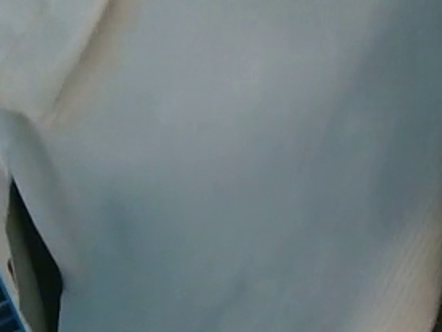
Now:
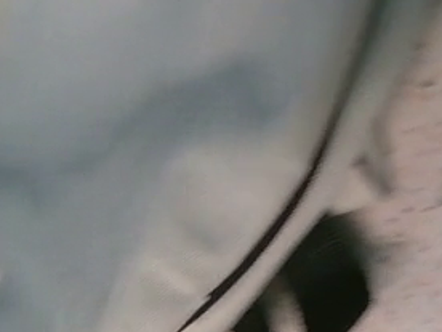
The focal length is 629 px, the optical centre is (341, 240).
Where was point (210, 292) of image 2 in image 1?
moved
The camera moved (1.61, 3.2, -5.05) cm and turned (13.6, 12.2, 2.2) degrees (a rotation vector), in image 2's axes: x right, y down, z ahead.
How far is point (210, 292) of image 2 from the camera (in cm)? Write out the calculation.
Same point in image 1: it moved, so can't triangulate
Depth ≈ 17.5 cm
